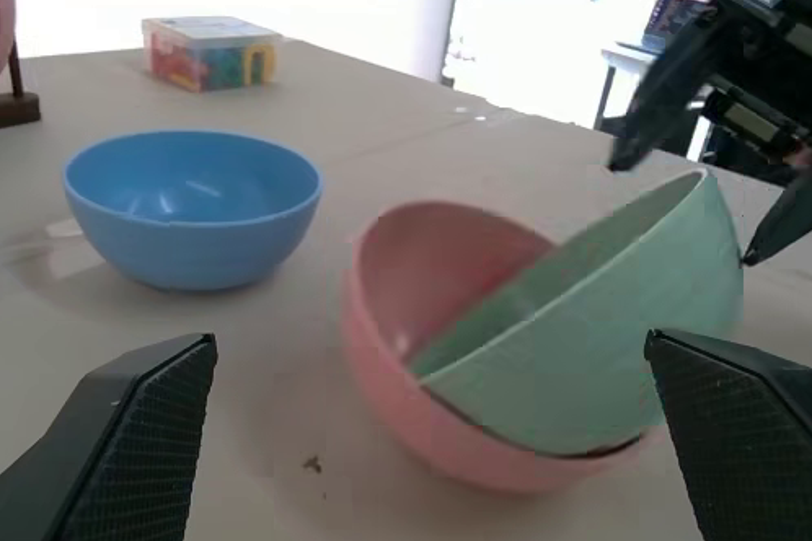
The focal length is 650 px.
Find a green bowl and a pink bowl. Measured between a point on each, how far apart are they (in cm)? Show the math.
Green bowl: at (543, 364), depth ≈ 19.3 cm
Pink bowl: at (431, 258), depth ≈ 30.7 cm
Gap across the image ≈ 4.6 cm
Depth gap = 30.7 - 19.3 = 11.4 cm
Straight-line distance = √(gap across the image² + depth gap²) = √(4.6² + 11.4²) = 12.3 cm
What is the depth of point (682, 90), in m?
0.24
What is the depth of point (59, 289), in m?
0.34
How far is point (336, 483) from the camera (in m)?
0.24
